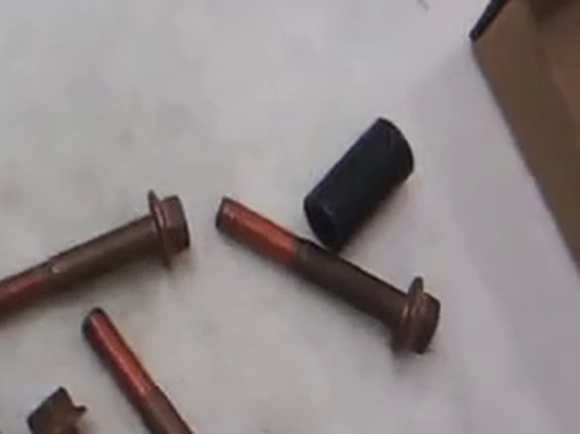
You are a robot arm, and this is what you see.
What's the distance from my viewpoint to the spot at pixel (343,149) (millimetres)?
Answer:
Its depth is about 325 mm.
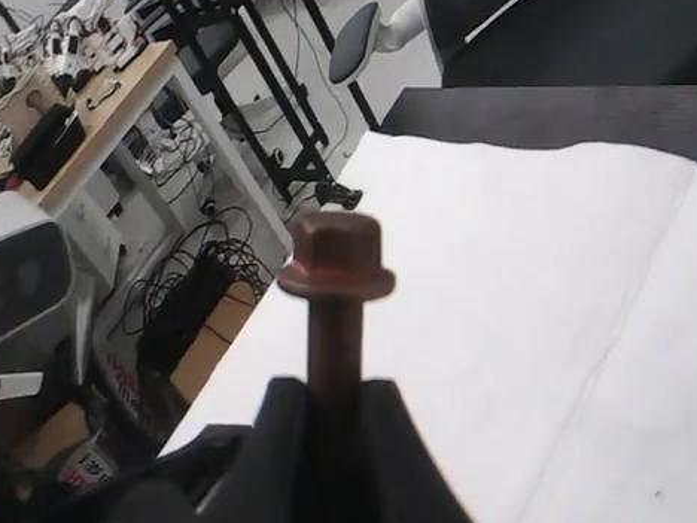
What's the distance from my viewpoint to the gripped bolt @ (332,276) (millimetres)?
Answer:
Its depth is about 109 mm.
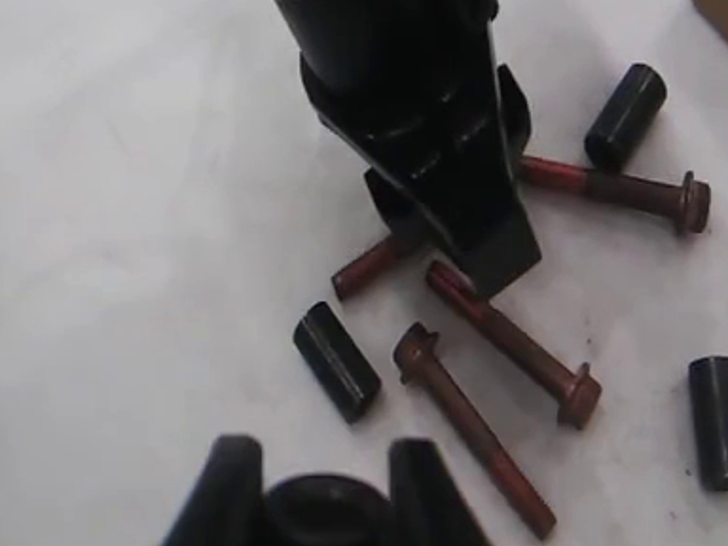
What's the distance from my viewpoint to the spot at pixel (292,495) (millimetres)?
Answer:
Its depth is about 106 mm.
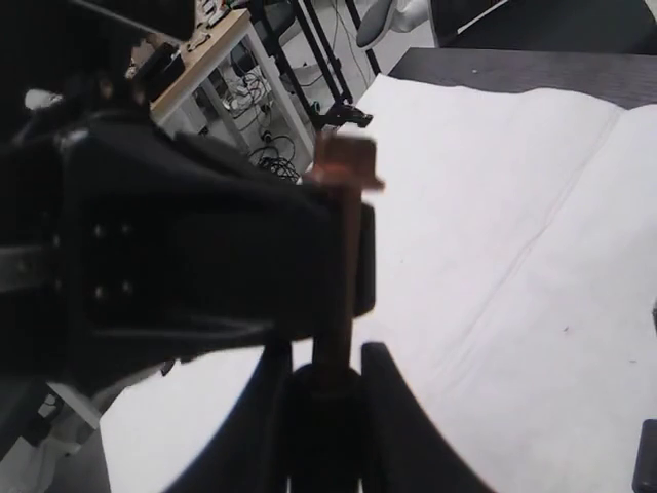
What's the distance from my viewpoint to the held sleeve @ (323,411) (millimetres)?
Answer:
Its depth is about 103 mm.
